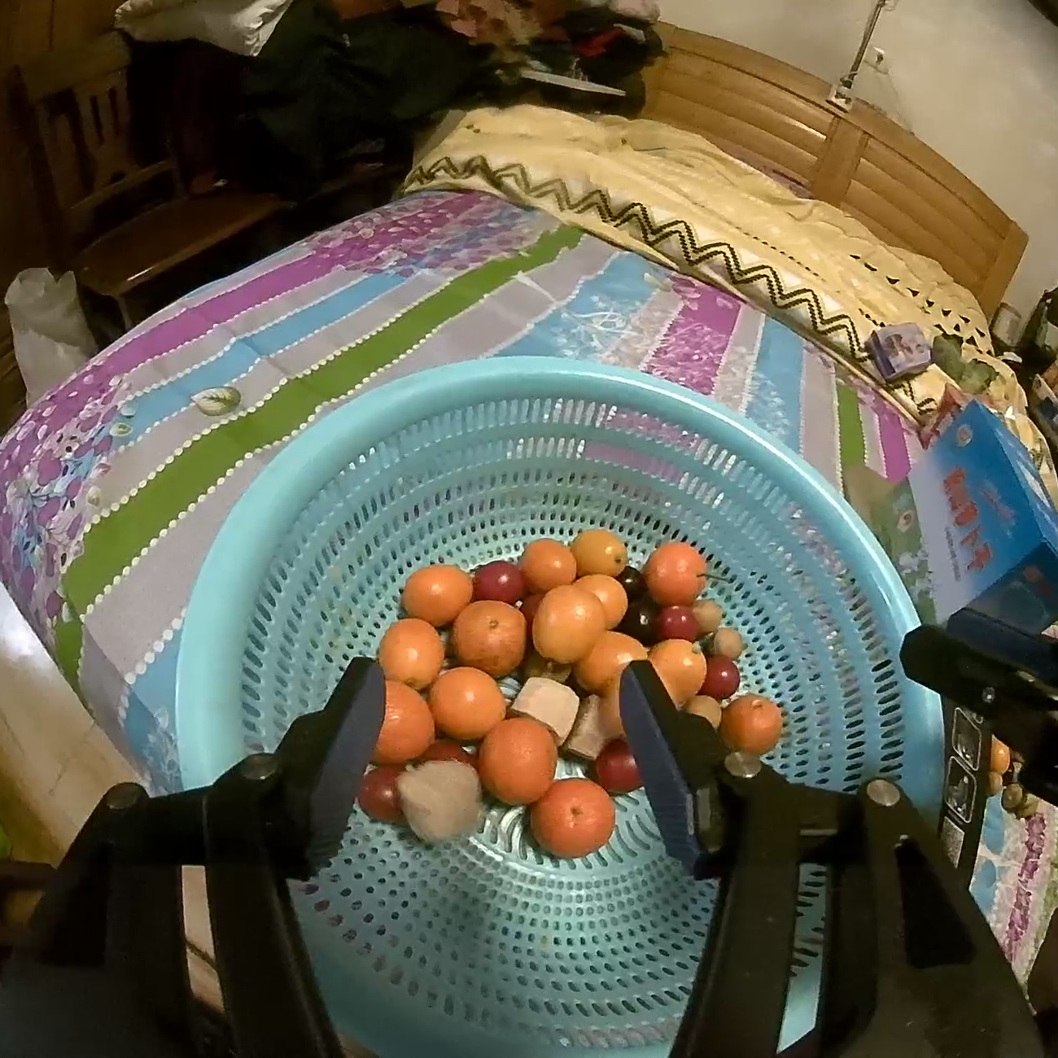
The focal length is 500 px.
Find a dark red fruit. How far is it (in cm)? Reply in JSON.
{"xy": [498, 582], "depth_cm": 28.2}
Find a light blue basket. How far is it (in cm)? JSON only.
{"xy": [484, 946], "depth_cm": 16.9}
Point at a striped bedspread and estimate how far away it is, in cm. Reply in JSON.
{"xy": [104, 497], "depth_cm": 26.1}
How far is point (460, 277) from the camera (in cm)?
49.7
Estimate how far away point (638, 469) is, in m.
0.305
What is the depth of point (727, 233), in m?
0.637
